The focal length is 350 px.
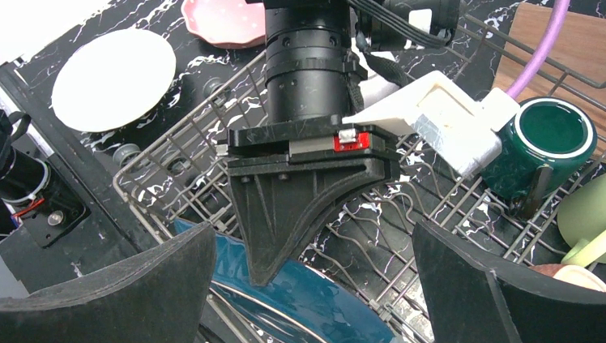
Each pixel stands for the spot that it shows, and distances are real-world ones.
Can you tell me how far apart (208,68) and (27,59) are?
0.332 metres

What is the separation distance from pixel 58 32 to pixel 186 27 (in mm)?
237

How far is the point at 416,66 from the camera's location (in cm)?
49.4

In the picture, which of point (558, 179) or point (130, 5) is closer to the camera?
point (558, 179)

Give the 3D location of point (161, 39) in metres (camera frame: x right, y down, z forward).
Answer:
(-0.210, -0.196, 0.536)

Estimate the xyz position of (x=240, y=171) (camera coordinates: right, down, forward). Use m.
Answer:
(-0.039, 0.000, 0.224)

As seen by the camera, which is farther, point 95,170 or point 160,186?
point 95,170

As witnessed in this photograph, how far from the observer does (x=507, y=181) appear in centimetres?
36.3

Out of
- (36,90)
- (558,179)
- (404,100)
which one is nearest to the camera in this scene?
(404,100)

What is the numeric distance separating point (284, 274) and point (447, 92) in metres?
0.154

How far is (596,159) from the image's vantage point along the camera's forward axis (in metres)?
0.392

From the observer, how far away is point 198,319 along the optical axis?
0.128 meters

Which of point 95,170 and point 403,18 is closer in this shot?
point 403,18

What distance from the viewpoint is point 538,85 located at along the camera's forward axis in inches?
17.25

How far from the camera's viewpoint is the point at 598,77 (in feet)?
1.412

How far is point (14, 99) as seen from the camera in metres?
0.584

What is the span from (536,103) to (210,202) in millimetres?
380

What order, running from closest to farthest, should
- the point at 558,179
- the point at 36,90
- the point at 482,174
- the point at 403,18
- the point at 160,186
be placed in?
the point at 403,18 < the point at 558,179 < the point at 482,174 < the point at 160,186 < the point at 36,90

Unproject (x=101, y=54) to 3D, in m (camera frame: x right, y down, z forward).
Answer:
(-0.308, -0.179, 0.555)

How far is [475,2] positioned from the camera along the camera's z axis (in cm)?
53.3

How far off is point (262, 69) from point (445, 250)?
1.551ft

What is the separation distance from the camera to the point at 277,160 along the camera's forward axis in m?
0.210

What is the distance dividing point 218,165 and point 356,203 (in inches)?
7.11
